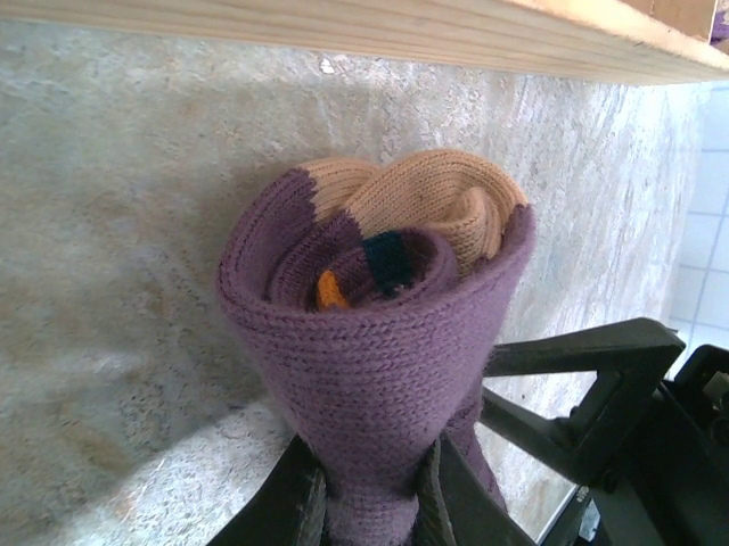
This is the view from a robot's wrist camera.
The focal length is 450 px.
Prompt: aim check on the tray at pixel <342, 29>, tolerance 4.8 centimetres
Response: No.

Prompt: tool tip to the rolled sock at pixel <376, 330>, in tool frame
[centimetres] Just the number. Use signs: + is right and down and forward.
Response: (0, -4, -2)

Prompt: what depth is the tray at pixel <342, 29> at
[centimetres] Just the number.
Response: 7

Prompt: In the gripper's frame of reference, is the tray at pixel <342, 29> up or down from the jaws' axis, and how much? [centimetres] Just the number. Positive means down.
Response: -8

